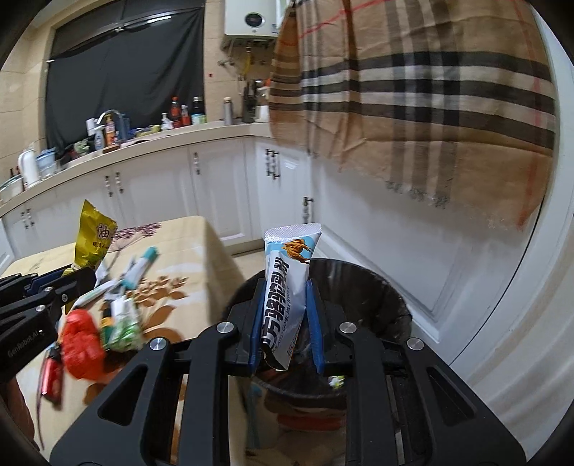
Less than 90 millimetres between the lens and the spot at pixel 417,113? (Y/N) N.
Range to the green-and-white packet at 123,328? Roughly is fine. 15 centimetres.
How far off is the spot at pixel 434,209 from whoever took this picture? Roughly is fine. 29 centimetres.
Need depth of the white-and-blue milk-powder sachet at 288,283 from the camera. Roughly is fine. 12 centimetres.
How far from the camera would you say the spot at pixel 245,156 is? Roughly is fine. 112 centimetres.
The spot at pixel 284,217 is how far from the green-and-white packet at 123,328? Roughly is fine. 80 centimetres.
